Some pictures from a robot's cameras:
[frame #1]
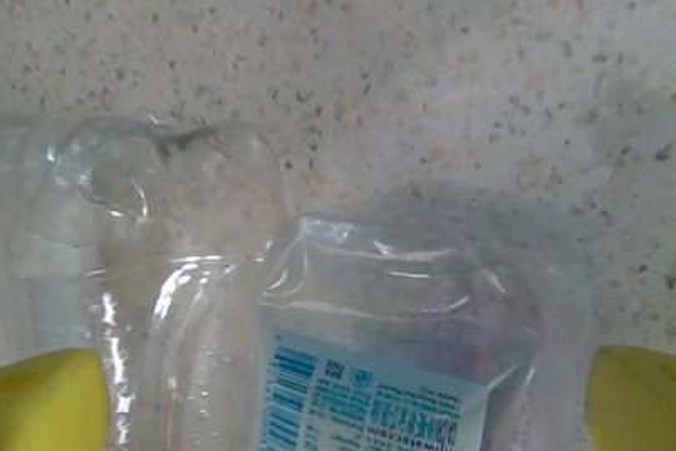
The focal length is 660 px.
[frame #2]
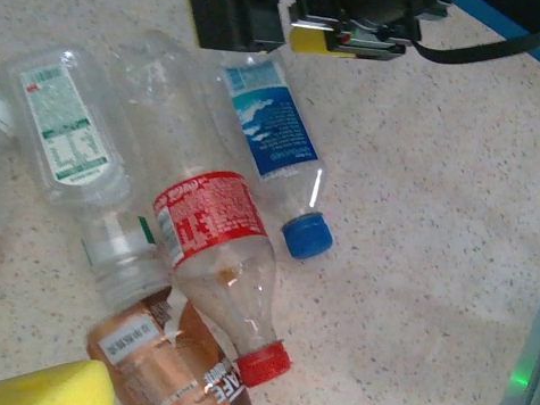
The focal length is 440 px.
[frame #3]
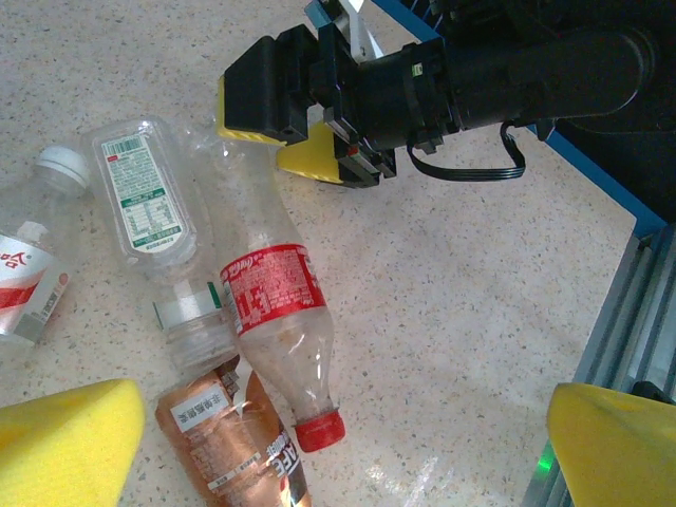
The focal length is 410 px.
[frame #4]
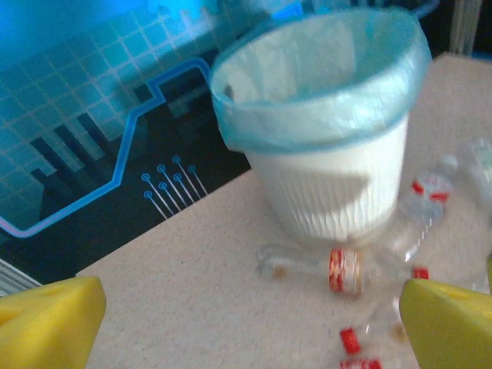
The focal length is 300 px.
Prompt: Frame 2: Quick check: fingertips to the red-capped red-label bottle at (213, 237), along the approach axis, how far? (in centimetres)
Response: 15.6

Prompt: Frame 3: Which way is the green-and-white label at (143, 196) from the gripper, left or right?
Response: left

